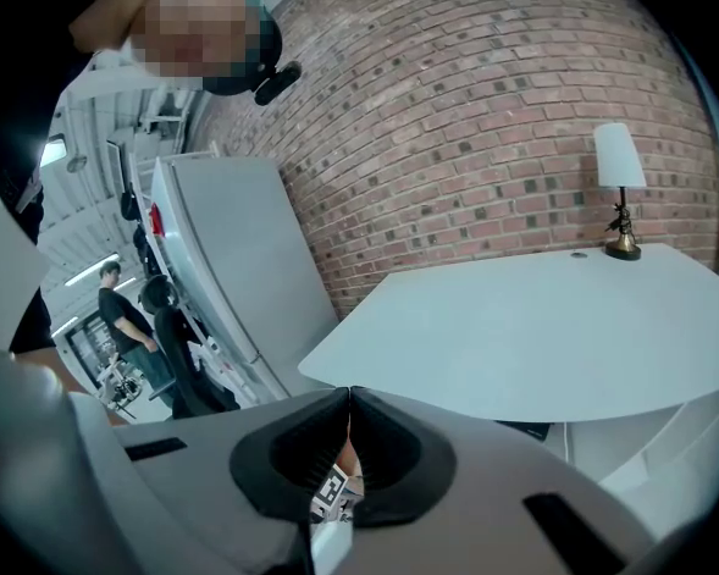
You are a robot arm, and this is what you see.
Relative to the camera, is the spot at pixel (477, 380) nearer than the grey cabinet at (236, 260)?
yes
Check whether the distance from the camera to the spot at pixel (475, 217) is below 97 cm.
yes
Compare the depth of the spot at pixel (414, 222) and the spot at pixel (444, 315); which is closer to the camera?
the spot at pixel (444, 315)
Guess how far the spot at pixel (234, 228) is from the lens. [centimetres]
61.9 cm
